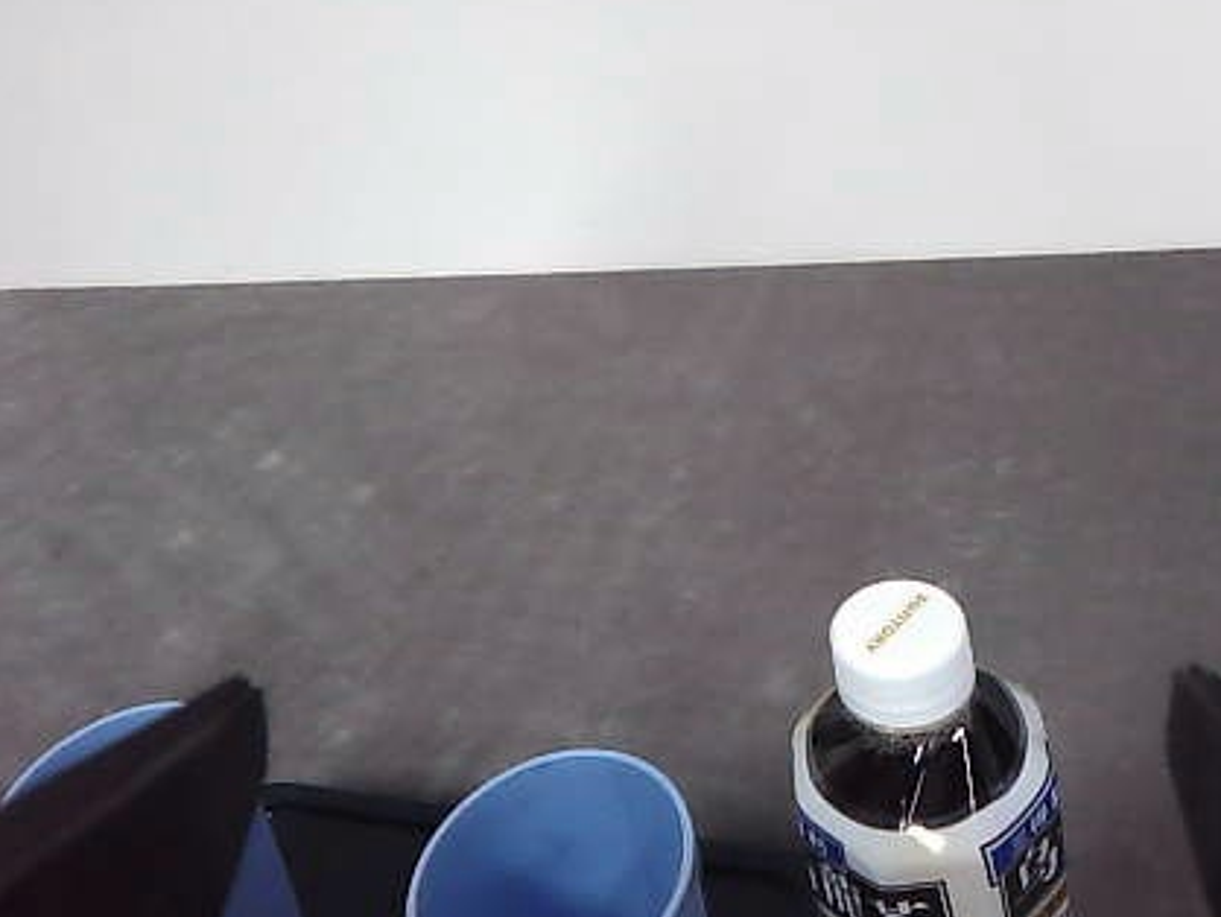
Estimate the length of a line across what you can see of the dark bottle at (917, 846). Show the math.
Actual size ~ 5.9 cm
Opposite edges: (809, 857), (1065, 833)
Apparent size = sqrt((1065 - 809)**2 + (857 - 833)**2) = 257 px
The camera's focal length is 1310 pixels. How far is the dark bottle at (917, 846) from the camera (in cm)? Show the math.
Depth = focal length * actual size / apparent size = 1310 * 5.9 / 257 = 30.1 cm
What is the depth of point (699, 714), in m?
0.545
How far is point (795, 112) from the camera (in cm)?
76.1
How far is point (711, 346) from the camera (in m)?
0.761
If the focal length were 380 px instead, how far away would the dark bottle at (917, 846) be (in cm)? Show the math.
Depth = focal length * actual size / apparent size = 380 * 5.9 / 257 = 8.7 cm
